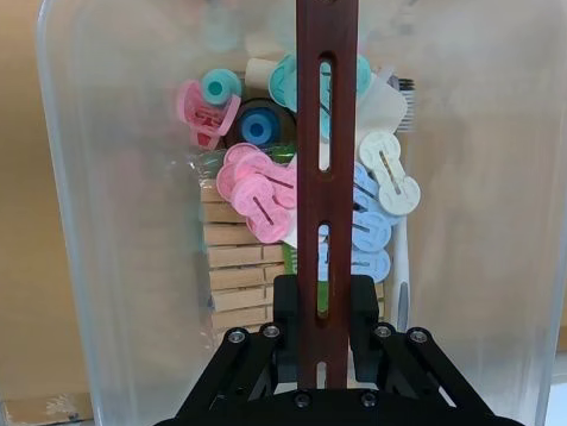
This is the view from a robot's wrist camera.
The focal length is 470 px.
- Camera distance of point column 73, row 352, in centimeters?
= 35.9
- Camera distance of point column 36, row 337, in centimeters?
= 35.0
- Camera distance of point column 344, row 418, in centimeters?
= 11.3
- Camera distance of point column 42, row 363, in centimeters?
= 35.6
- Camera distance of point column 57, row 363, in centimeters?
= 35.8
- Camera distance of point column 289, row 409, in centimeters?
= 11.6
